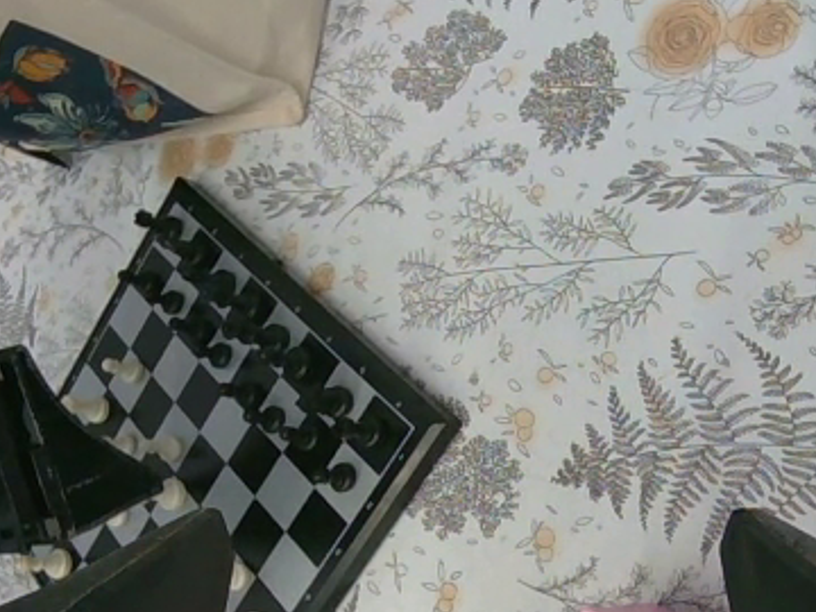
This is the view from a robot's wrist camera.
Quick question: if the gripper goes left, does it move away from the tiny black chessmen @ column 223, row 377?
no
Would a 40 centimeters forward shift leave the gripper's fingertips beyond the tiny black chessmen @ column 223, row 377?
yes
